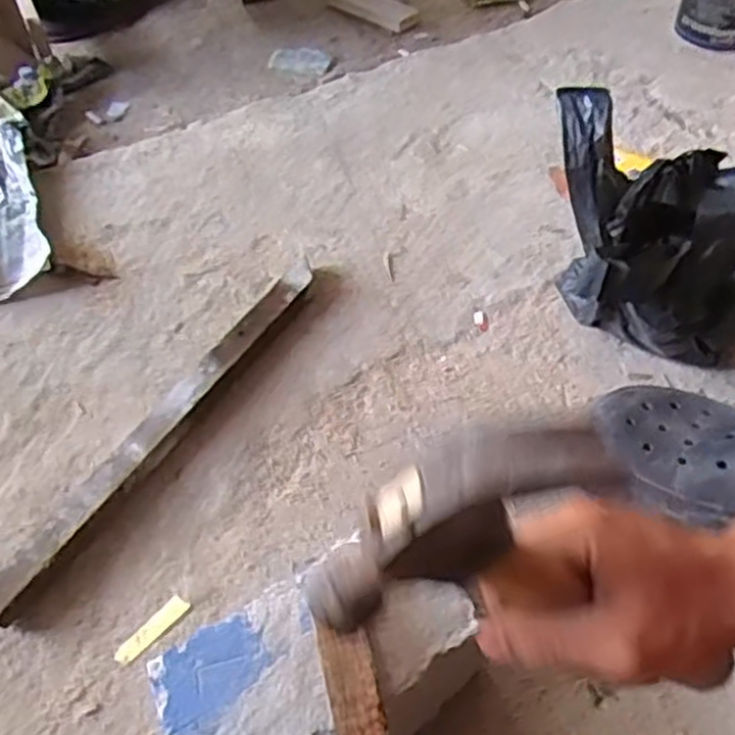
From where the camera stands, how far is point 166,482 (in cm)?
64.4

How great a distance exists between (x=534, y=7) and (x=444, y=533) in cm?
113.6

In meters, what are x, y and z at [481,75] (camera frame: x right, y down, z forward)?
(0.148, -0.382, 1.027)

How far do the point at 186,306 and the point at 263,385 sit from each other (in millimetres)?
131

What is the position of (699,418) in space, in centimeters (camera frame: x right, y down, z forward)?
(25.4, 3.8, 60.5)

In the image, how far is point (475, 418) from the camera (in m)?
0.68

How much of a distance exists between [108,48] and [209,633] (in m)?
0.94

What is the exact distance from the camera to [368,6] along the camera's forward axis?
1209mm

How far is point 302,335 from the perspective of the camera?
29.19 inches

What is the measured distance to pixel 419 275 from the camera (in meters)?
0.80

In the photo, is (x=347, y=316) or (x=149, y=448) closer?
(x=149, y=448)

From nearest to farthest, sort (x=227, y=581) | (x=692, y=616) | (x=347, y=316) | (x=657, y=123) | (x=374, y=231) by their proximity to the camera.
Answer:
(x=692, y=616), (x=227, y=581), (x=347, y=316), (x=374, y=231), (x=657, y=123)

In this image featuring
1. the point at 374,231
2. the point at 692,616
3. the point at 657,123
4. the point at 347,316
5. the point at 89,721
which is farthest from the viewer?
the point at 657,123

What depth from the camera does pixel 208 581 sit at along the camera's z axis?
1.951ft

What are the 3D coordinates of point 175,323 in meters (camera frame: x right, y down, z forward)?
(-0.186, -0.043, 0.758)

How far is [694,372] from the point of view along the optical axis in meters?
0.71

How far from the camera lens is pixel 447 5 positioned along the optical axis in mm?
1221

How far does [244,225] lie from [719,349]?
0.48 m

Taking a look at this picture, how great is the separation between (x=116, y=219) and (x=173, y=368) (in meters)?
0.22

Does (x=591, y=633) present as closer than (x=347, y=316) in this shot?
Yes

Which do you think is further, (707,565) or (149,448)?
(149,448)

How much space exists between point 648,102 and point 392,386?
0.56 meters

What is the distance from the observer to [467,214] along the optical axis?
0.86 metres
